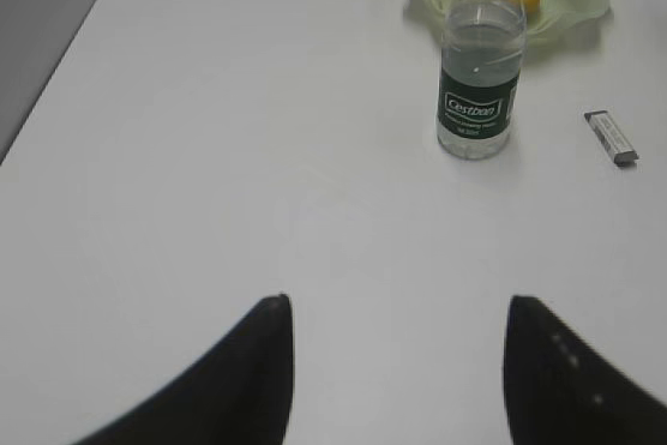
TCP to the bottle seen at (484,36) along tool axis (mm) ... 302
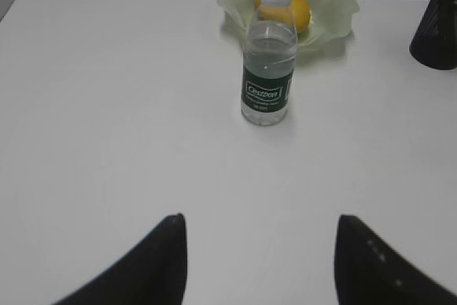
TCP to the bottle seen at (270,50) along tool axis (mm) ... 309
